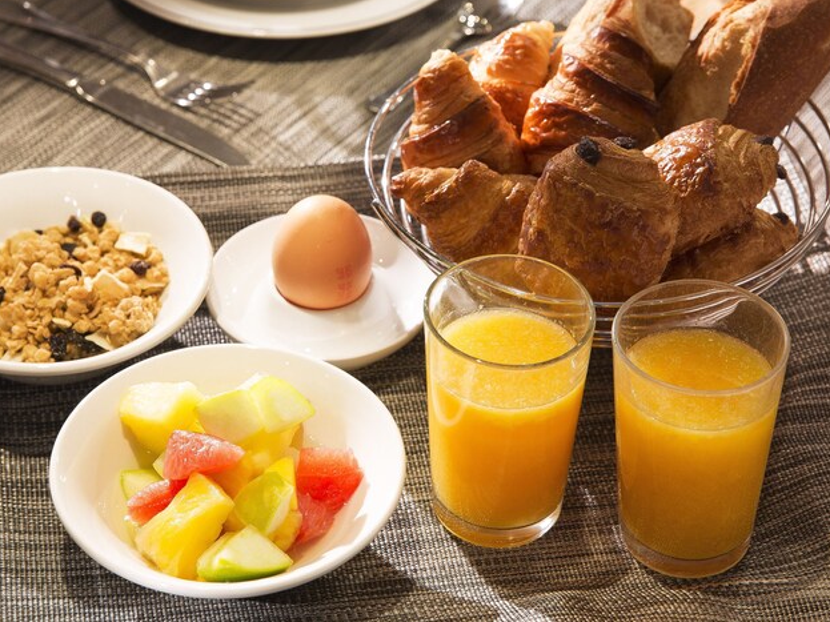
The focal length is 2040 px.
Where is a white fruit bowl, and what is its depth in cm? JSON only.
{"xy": [219, 373], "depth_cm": 84.3}
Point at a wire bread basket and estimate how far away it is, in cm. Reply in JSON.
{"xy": [788, 192], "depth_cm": 96.3}
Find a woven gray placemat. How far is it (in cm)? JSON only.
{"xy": [11, 556], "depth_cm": 81.2}
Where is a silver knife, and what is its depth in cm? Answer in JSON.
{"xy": [95, 95], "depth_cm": 103.9}
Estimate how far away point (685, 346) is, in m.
0.805
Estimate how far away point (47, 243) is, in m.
0.914
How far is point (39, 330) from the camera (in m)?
0.874
